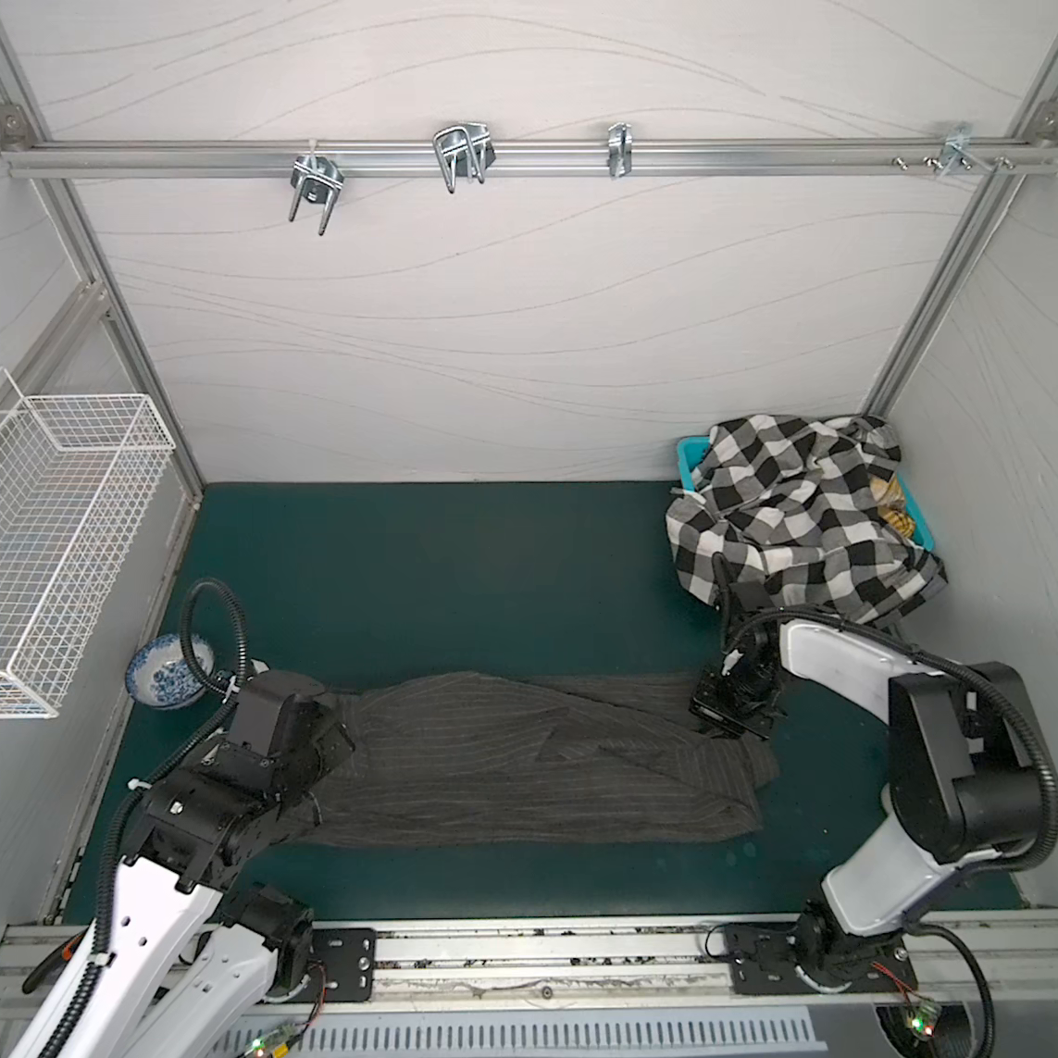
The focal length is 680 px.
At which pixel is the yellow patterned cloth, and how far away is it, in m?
(884, 491), 1.082 m
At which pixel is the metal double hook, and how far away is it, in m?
(465, 153), 0.791 m
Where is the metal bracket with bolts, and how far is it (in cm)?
(952, 151), 79.1 cm
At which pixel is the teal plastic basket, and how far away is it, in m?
(690, 453), 1.168 m
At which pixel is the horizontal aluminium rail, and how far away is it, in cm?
(20, 156), 79.2 cm
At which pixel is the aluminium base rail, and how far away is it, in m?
(557, 965), 0.763 m
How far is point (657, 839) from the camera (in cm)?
83.7
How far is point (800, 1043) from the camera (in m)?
0.710
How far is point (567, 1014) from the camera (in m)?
0.724
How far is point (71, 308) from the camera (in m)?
0.906
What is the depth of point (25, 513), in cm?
76.4
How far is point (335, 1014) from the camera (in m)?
0.730
